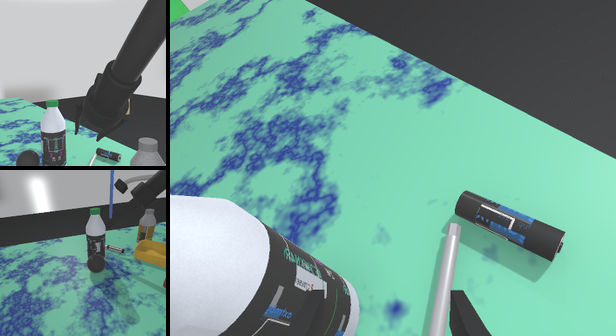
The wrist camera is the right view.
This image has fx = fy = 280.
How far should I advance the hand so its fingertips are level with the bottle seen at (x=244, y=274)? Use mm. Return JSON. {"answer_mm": 6}
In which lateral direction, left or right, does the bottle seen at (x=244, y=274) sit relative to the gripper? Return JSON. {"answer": "left"}
